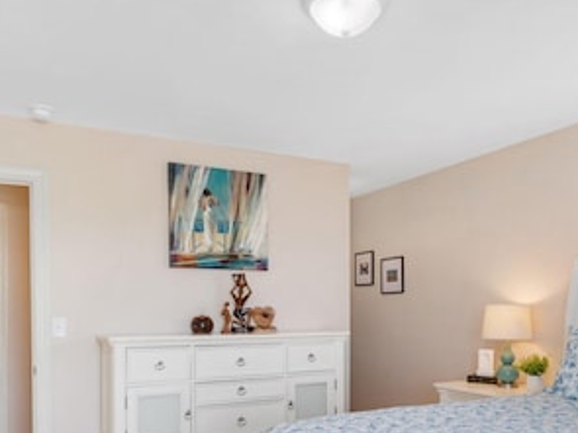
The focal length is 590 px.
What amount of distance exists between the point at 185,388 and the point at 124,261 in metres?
0.94

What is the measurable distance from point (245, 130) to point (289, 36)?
4.40 feet

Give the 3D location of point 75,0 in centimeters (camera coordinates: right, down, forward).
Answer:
(-77, -77, 242)

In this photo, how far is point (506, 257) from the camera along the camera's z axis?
4034 millimetres

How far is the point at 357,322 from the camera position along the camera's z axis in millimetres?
5841

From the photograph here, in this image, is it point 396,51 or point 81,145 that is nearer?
point 396,51

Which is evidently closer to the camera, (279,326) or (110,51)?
(110,51)

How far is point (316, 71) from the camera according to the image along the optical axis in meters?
2.99

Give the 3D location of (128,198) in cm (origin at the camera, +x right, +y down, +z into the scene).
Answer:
(-100, -9, 397)

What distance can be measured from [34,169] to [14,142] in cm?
18

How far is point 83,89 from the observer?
330 cm

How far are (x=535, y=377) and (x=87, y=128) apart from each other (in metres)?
3.15

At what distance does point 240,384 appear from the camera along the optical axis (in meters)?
3.59

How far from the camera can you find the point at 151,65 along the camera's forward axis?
2.98 m

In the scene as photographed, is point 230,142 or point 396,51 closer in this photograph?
point 396,51

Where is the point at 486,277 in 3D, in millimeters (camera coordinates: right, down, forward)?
(1454, 446, 4201)

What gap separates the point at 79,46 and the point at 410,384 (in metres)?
3.61

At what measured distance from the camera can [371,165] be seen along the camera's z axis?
4.76m

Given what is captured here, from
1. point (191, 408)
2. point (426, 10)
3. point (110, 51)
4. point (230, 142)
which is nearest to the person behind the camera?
point (426, 10)

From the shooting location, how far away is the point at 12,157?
373 cm

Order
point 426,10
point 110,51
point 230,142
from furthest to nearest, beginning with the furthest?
1. point 230,142
2. point 110,51
3. point 426,10

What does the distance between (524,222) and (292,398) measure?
1.95 m

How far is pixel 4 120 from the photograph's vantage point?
3.74 metres
